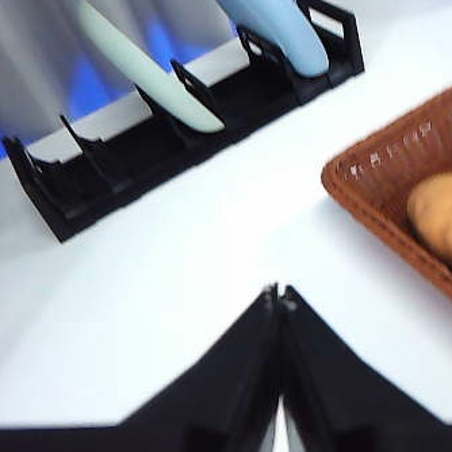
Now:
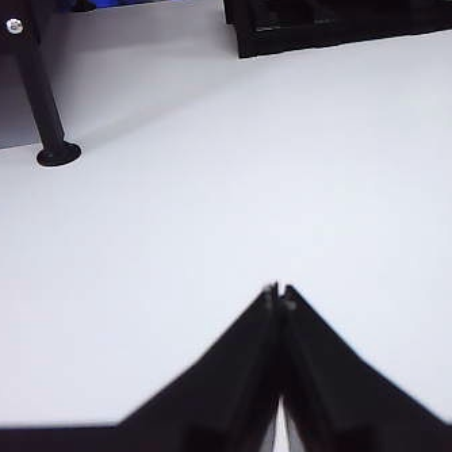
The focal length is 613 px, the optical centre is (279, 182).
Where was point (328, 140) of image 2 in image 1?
[154, 327]
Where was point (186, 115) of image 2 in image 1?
[35, 336]
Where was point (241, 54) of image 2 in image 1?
[61, 239]
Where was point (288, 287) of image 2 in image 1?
on the gripper
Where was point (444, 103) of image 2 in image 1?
[233, 250]
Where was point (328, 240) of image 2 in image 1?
hidden
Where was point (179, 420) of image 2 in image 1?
on the gripper
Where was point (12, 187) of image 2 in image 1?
out of view
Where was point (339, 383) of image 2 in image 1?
on the gripper
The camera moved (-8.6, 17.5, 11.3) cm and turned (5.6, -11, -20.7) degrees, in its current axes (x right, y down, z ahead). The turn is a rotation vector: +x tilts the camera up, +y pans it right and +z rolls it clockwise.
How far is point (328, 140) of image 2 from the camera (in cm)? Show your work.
Match in image 1: (154, 327)
Lens distortion: small
Corrected for the turn = (154, 327) rotated by (-5.6, 11, 20.7) degrees = (216, 353)
Parallax in y = 353 - 140 = 213 px
Pixels from centre = 353 - 182 = 171 px
Depth = (focal length * move down - pixels from centre * move ahead) / parallax = (613 * 17.5 - 171 * 11.3) / 213 = (10727.5 - 1932.3) / 213 = 8795.2 / 213 = 41.3 cm
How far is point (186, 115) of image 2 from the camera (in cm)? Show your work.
Match in image 1: (35, 336)
Lens distortion: small
Corrected for the turn = (35, 336) rotated by (-5.6, 11, 20.7) degrees = (111, 315)
Parallax in y = 315 - 115 = 200 px
Pixels from centre = 315 - 182 = 133 px
Depth = (focal length * move down - pixels from centre * move ahead) / parallax = (613 * 17.5 - 133 * 11.3) / 200 = (10727.5 - 1502.9) / 200 = 9224.6 / 200 = 46.1 cm
